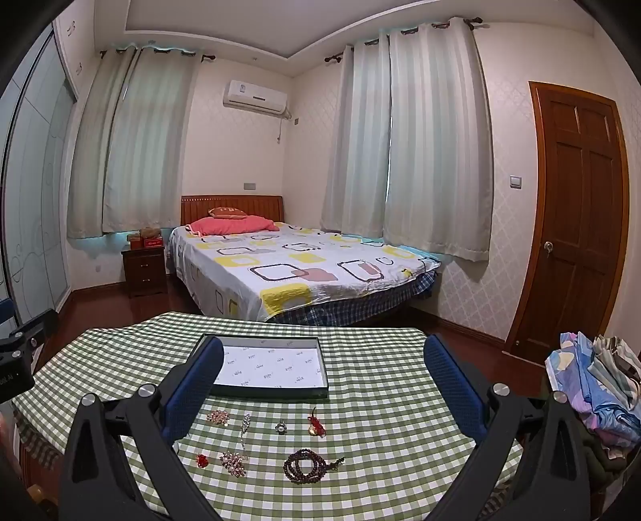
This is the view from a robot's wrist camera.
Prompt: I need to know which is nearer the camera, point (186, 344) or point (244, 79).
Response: Point (186, 344).

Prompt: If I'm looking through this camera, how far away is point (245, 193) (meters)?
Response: Roughly 2.89 meters.

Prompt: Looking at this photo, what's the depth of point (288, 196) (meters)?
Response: Roughly 3.15 meters.

